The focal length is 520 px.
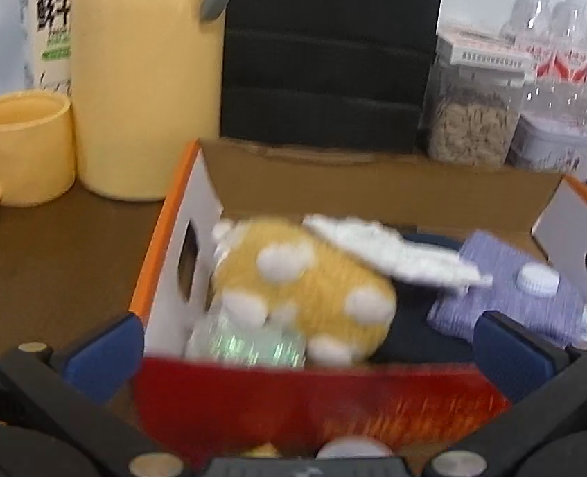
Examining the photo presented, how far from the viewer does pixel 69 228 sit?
397mm

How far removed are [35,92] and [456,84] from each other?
1.445ft

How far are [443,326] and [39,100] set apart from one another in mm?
405

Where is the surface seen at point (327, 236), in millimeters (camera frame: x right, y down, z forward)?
(19, -1, 287)

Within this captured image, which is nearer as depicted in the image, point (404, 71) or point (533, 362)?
point (533, 362)

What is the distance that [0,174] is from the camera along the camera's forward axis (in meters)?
0.392

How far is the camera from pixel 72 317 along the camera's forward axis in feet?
1.034

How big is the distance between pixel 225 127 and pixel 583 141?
436 mm

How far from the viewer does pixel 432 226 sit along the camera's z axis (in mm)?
443

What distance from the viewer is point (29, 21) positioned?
1.392ft

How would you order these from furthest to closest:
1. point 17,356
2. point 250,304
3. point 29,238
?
point 29,238 > point 250,304 > point 17,356

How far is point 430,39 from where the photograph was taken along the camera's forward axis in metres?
0.510

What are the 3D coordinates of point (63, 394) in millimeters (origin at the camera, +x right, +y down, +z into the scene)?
(-39, 27, 79)

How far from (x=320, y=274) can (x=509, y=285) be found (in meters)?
0.142

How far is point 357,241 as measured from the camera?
0.280m

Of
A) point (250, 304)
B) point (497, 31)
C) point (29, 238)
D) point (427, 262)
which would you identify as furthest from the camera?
point (497, 31)

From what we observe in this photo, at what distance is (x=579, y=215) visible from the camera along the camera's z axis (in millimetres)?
391

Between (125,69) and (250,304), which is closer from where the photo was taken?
(250,304)

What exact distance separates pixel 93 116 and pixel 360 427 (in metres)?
0.324

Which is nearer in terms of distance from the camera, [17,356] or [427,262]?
[17,356]

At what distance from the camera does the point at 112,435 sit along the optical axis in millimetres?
70

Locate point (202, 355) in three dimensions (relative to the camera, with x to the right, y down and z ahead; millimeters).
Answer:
(-43, 56, 240)

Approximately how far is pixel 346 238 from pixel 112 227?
0.706 ft
